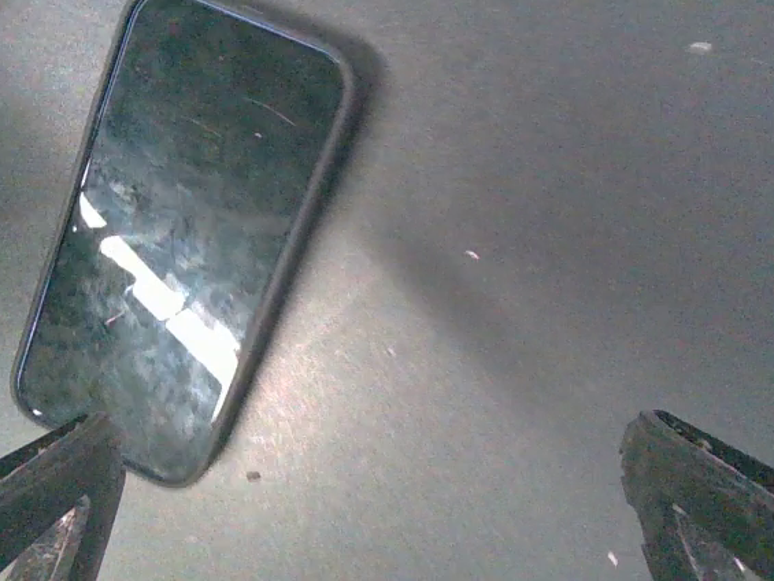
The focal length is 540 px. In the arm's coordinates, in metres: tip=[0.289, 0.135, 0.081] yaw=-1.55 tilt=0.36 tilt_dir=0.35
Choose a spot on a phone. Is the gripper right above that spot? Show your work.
Phone: pixel (219, 121)
Going straight down, the gripper lands at: (398, 334)
Offset right in the image ≈ -0.056 m
Offset up in the image ≈ 0.067 m
Image right, in the arm's axes = (cos(yaw), sin(yaw)) = (cos(-1.55), sin(-1.55)) = (0.021, -1.000)
Image up, in the arm's axes = (-sin(yaw), cos(yaw)) = (1.000, 0.021)
Move = offset right × image right + offset up × image up = -0.056 × (0.021, -1.000) + 0.067 × (1.000, 0.021) = (0.066, 0.057) m
New position = tip + move = (0.289, 0.135) + (0.066, 0.057) = (0.355, 0.192) m
Distance to move = √(0.066² + 0.057²) = 0.087 m
Lined up (within 0.02 m)? 0.087 ≥ 0.02, so no
